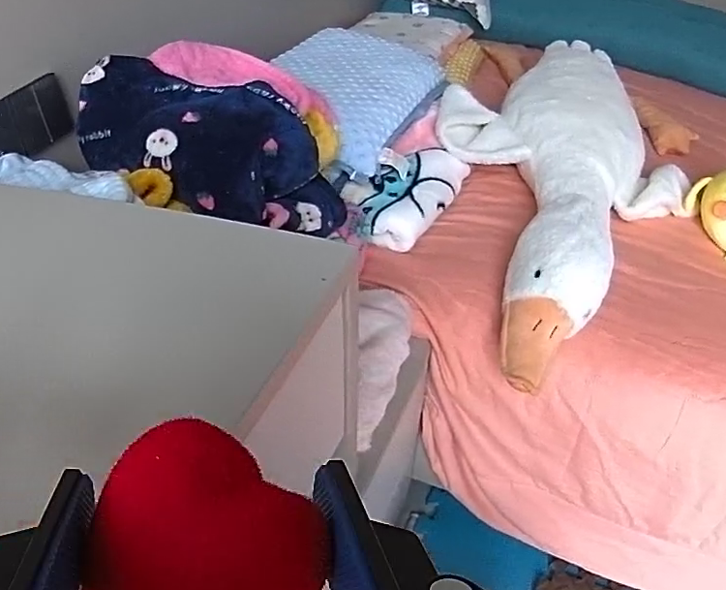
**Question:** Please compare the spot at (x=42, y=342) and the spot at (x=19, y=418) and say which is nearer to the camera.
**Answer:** spot at (x=19, y=418)

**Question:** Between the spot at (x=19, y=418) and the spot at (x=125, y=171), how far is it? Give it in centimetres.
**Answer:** 37.0

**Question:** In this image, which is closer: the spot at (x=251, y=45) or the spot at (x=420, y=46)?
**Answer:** spot at (x=251, y=45)

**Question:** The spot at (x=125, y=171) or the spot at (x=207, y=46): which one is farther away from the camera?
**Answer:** spot at (x=207, y=46)

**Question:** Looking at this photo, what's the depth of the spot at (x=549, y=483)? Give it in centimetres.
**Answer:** 81.2

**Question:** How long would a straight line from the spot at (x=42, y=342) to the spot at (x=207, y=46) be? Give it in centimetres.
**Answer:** 53.2

